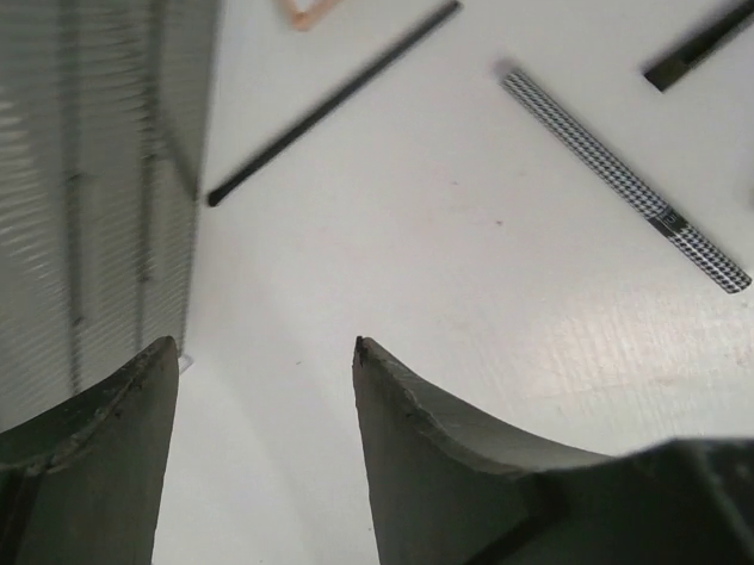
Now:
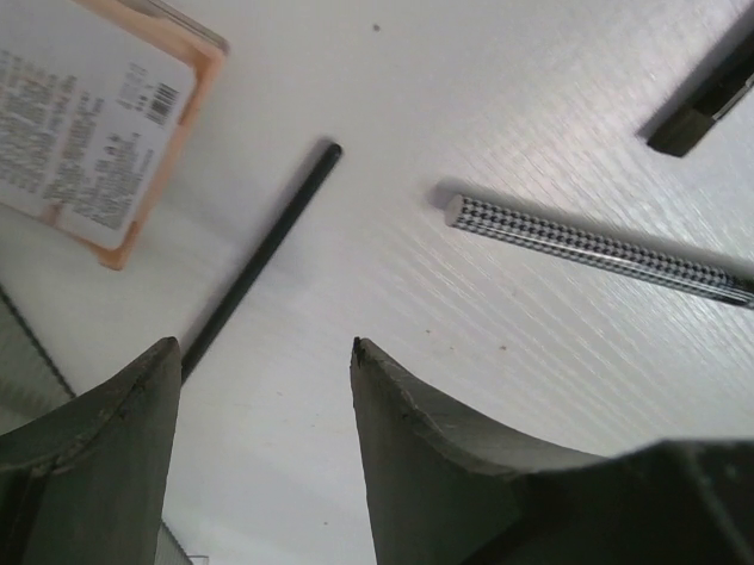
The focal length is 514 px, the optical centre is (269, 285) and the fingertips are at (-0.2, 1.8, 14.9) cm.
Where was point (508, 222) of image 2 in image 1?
[539, 103]
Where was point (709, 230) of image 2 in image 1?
[664, 164]
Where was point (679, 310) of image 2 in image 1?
[624, 225]
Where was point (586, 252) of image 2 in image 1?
[584, 152]
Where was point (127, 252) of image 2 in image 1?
[308, 16]
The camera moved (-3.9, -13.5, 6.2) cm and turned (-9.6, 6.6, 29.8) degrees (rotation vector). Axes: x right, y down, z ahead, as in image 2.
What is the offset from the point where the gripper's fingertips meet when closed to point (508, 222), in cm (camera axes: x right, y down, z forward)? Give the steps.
Match in image 1: (539, 103)
Lens distortion: small
Without the rotation = (539, 103) rotated by (9.6, -6.6, -29.8) degrees = (339, -93)
Disparity in y = -93 - 222 = -315 px
Pixels from centre = -93 - 285 = -378 px
Depth = (focal length × move down - pixels from centre × move ahead) / disparity = (514 × (-13.5) - (-378) × 6.2) / (-315) = (-6939 - (-2343.6)) / (-315) = -4595.4 / (-315) = 14.6 cm
Right of the camera = (x - centre x) × depth / focal length = (508 - 269) × 14.6 / 514 = 6.8 cm
Down from the camera = (y - centre y) × depth / focal length = (222 - 285) × 14.6 / 514 = -1.8 cm
Offset = (right, down, depth) - fingertips = (6.8, -1.8, 14.6) - (-0.2, 1.8, 14.9) = (7.0, -3.6, -0.3) cm
If I closed now, would that point be between the fingertips? no
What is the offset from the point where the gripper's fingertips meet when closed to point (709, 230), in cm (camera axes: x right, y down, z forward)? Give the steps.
Match in image 1: (664, 164)
Lens distortion: small
Without the rotation = (664, 164) rotated by (9.6, -6.6, -29.8) degrees = (476, -89)
Disparity in y = -89 - 230 = -319 px
Pixels from centre = -89 - 285 = -374 px
Depth = (focal length × move down - pixels from centre × move ahead) / disparity = (514 × (-13.5) - (-374) × 6.2) / (-319) = (-6939 - (-2318.8)) / (-319) = -4620.2 / (-319) = 14.5 cm
Right of the camera ≈ 12.6 cm
Down from the camera ≈ -1.6 cm
Offset = (right, down, depth) - fingertips = (12.6, -1.6, 14.5) - (-0.2, 1.8, 14.9) = (12.8, -3.4, -0.4) cm
If I closed now, would that point be between the fingertips? no
